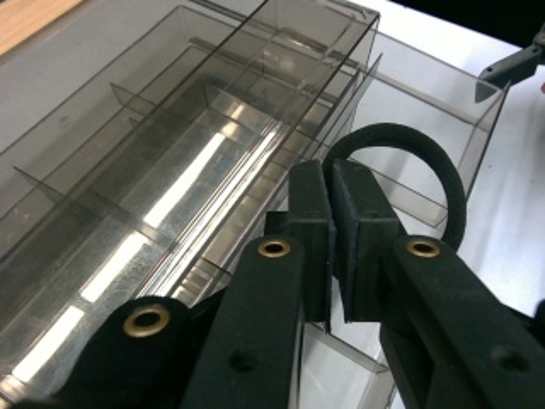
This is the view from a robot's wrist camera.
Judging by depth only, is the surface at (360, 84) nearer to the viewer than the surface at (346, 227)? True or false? False
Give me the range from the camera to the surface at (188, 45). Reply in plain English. Roughly 26.9 cm.
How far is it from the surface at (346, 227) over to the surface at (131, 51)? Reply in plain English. About 20.0 cm, straight-line.
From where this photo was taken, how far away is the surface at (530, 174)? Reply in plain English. The depth is 26.0 cm.
